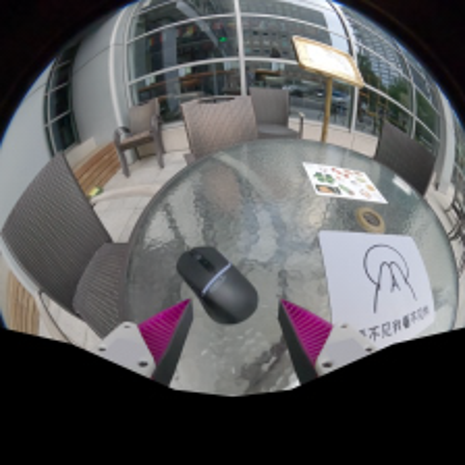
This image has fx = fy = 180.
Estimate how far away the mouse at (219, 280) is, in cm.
20.3
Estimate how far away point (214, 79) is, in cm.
196.5
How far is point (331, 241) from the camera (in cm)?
26.0
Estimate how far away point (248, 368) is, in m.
0.153
